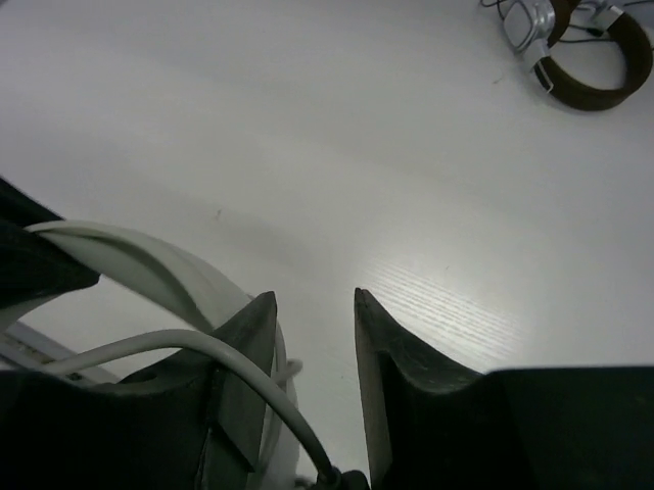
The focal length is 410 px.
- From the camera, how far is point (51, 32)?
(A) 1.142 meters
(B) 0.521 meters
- (B) 0.521 meters
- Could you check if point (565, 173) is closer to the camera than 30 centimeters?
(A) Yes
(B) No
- (B) No
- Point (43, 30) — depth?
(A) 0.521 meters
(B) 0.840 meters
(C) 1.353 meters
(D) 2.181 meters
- (A) 0.521 meters
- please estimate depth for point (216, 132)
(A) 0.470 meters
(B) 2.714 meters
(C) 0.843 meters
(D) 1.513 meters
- (A) 0.470 meters
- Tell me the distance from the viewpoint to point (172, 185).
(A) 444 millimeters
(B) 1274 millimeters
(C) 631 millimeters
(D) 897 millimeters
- (A) 444 millimeters
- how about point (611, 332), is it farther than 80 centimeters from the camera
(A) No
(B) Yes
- (A) No
